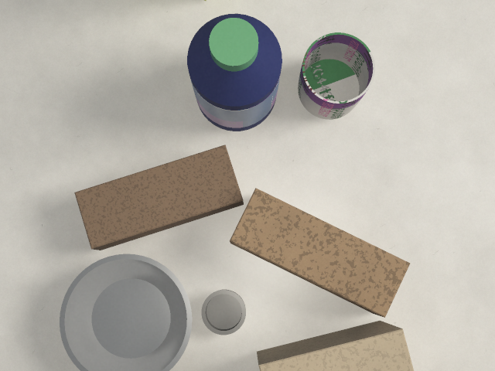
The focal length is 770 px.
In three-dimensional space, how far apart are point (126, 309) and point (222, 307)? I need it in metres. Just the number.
0.071
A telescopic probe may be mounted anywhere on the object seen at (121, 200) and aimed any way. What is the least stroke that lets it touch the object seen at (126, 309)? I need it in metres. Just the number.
0.008
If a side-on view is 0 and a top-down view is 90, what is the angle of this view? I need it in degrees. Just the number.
84
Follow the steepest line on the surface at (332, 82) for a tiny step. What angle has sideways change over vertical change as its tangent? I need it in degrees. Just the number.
90
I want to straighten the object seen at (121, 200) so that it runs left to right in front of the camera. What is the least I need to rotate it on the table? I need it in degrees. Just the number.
18
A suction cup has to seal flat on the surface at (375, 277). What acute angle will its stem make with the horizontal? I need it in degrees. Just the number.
90
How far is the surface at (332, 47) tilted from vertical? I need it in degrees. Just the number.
1
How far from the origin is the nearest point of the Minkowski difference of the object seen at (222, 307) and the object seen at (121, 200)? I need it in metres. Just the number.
0.055
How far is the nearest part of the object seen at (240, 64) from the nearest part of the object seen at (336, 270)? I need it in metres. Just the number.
0.050
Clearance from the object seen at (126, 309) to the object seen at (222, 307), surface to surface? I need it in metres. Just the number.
0.012
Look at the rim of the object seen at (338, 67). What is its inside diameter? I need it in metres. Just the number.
0.048
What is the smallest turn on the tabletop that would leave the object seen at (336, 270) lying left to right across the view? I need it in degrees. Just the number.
26
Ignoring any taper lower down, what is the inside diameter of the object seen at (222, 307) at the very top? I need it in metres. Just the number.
0.027
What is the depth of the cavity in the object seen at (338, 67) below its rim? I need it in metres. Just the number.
0.059
